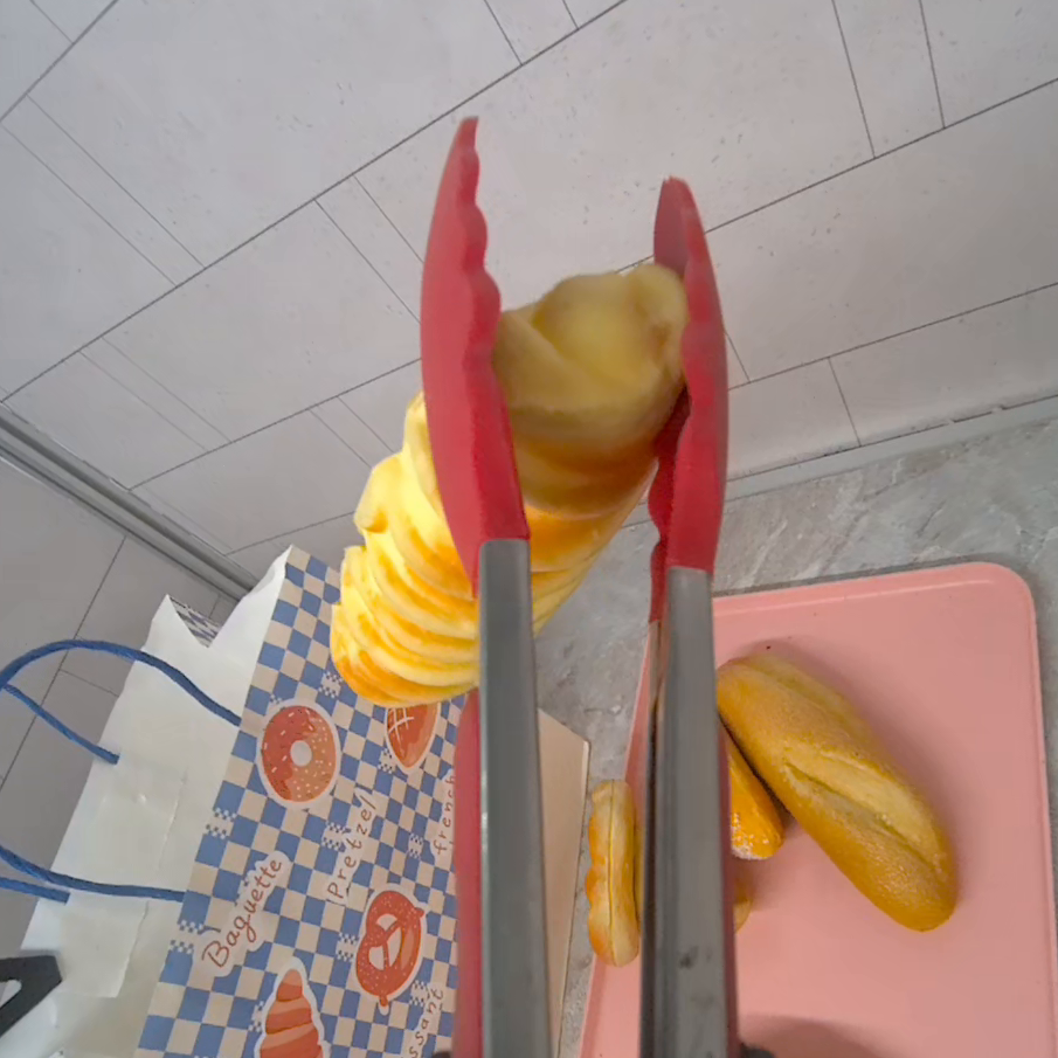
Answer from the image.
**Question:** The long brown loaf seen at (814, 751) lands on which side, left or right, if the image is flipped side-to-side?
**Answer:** left

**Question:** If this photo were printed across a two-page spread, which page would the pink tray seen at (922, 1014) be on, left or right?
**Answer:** right

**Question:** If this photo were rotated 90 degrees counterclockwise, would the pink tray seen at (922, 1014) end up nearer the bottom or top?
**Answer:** top

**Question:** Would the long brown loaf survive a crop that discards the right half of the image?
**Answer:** no

